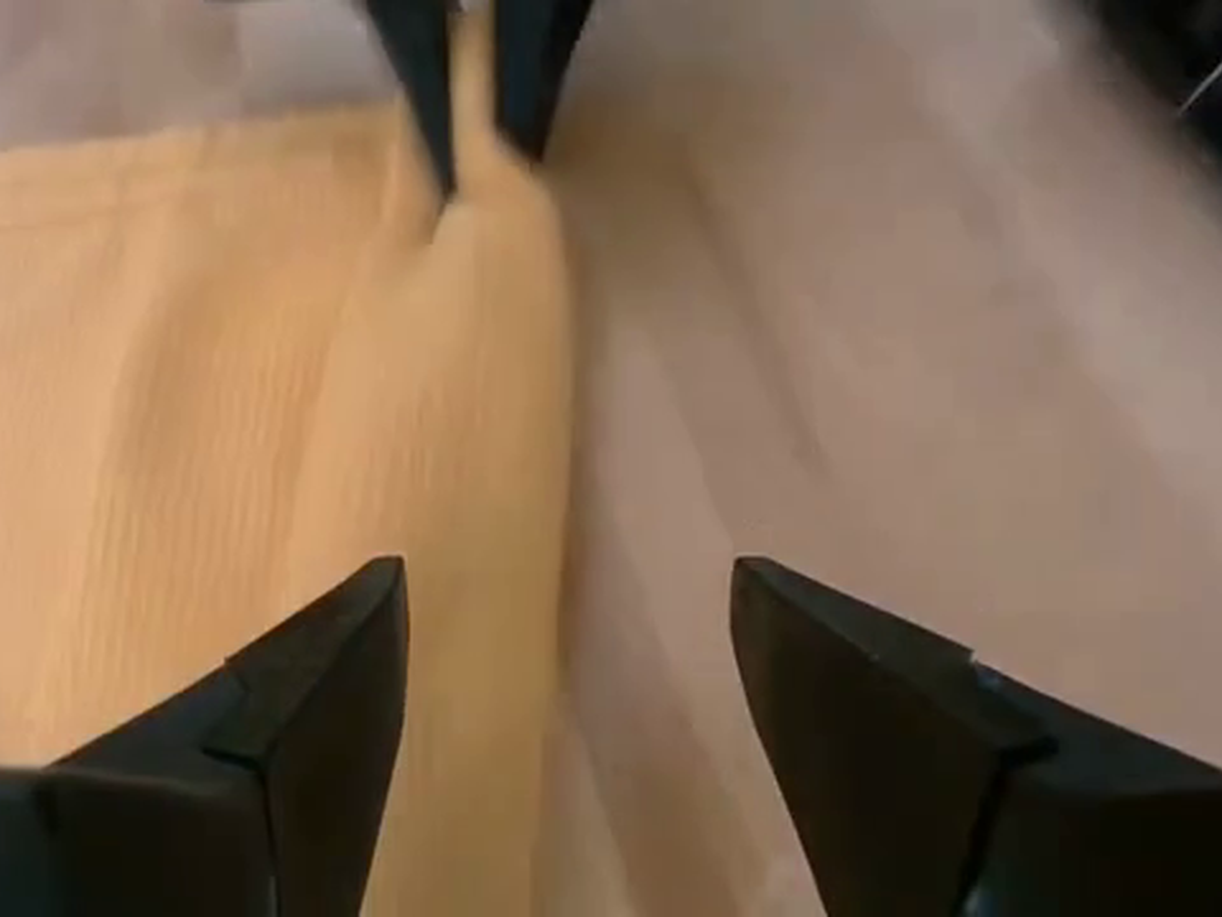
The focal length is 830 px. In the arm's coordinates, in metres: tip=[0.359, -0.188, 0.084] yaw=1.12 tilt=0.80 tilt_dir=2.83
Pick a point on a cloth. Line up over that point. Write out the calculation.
Cloth: pixel (100, 383)
Where the gripper would land: (599, 720)
Gap right in the image ≈ -0.146 m
Gap up in the image ≈ 0.103 m
Image right, in the arm's axes = (cos(yaw), sin(yaw)) = (cos(1.12), sin(1.12)) = (0.436, 0.900)
Image up, in the arm's axes = (-sin(yaw), cos(yaw)) = (-0.900, 0.436)
Move = gap right × image right + gap up × image up = -0.146 × (0.436, 0.900) + 0.103 × (-0.900, 0.436) = (-0.156, -0.086) m
Target = tip + move = (0.359, -0.188) + (-0.156, -0.086) = (0.203, -0.274) m
Distance to move = √((-0.156)² + (-0.086)²) = 0.178 m
Lined up to begin with (within 0.02 m)? 0.178 ≥ 0.02, so no
